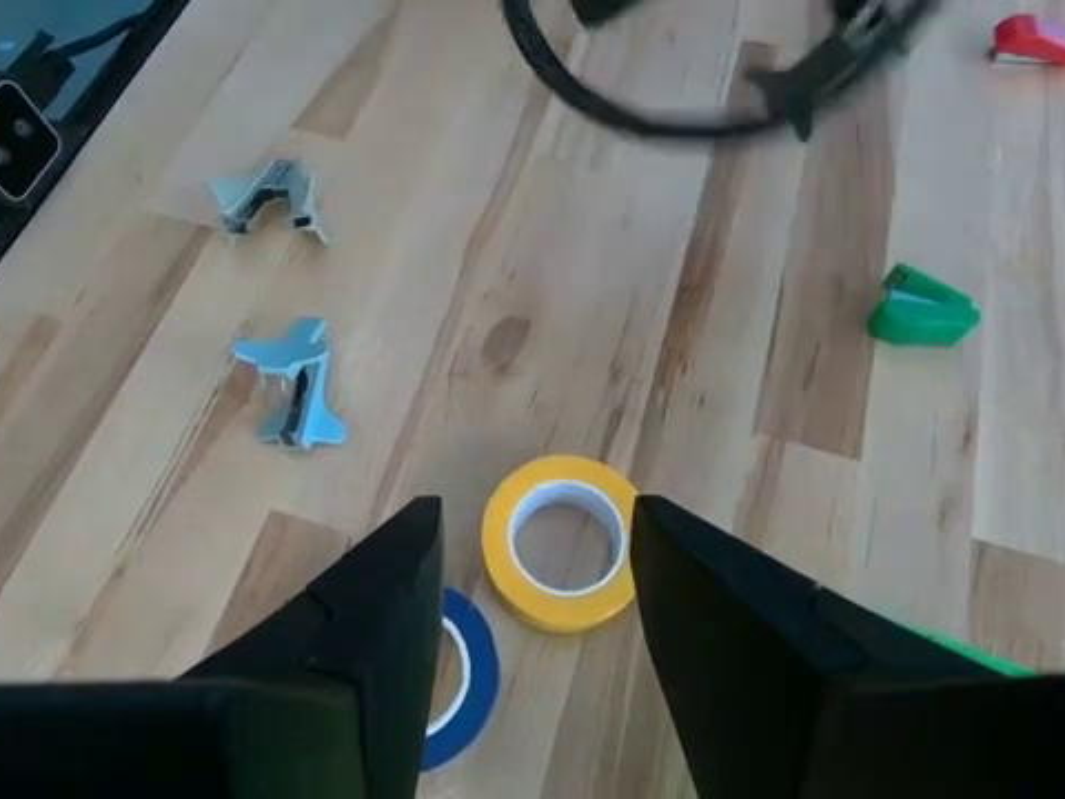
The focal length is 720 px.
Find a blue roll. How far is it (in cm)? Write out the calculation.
Position in the image: (467, 664)
Edges: (456, 755), (476, 603)
Span in pixels = √((476 - 456)² + (755 - 603)²) = 153 px
Physical span ≈ 4.9 cm
Depth = focal length · physical span / span in pixels = 720 · 4.9 / 153 = 23.1 cm
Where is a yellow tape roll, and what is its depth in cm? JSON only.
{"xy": [564, 540], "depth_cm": 28.2}
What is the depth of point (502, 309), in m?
0.329
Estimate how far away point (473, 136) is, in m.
0.373
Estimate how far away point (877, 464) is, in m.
0.291
